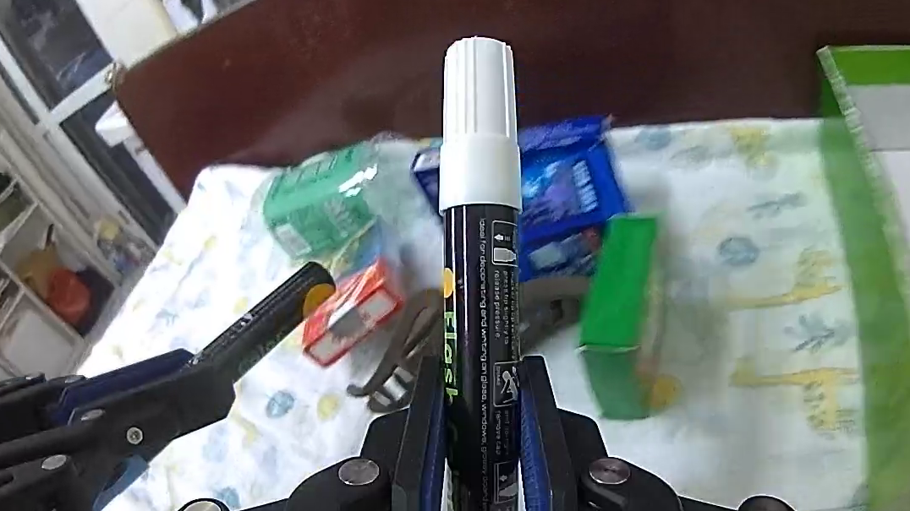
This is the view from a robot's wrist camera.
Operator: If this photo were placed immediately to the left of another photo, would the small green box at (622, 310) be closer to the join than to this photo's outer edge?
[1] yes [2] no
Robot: [1]
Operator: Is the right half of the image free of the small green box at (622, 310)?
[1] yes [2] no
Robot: [2]
